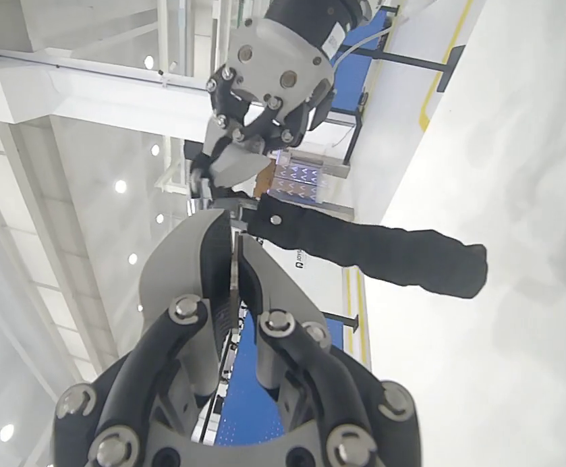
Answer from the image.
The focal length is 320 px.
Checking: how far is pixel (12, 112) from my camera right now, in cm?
Approx. 392.3 centimetres

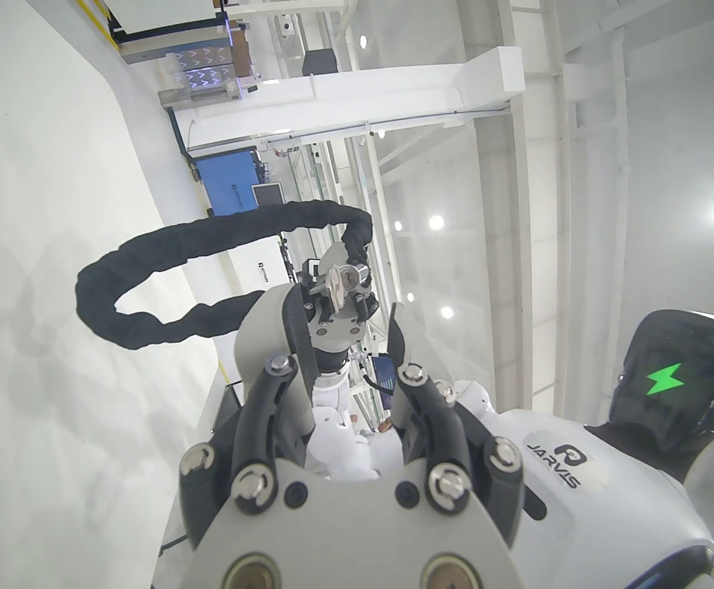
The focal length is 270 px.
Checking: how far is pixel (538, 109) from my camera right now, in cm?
Approx. 432.1 centimetres

